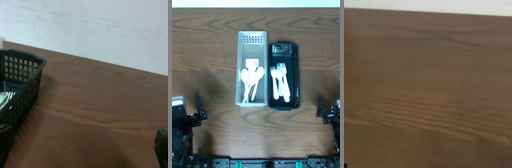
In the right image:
Operator: Is pixel <350, 76> out past 28 cm from the camera? Yes or no?
Robot: Yes
Operator: Is pixel <363, 151> out past 66 cm from the camera? Yes or no?
Robot: No
Operator: Is pixel <349, 66> out past 30 cm from the camera? Yes or no?
Robot: Yes
Operator: Is pixel <508, 15> out past 30 cm from the camera? Yes or no?
Robot: Yes
Operator: Is pixel <441, 101> out past 30 cm from the camera? Yes or no?
Robot: Yes
Operator: Is pixel <434, 136> out past 17 cm from the camera? Yes or no?
Robot: Yes
Operator: Estimate the camera's range to pixel <399, 97>. (in cm)
Robot: 49 cm
Operator: If I drew a straight line from pixel <399, 97> to pixel <508, 15>, how long would it be, in cm?
Robot: 32 cm
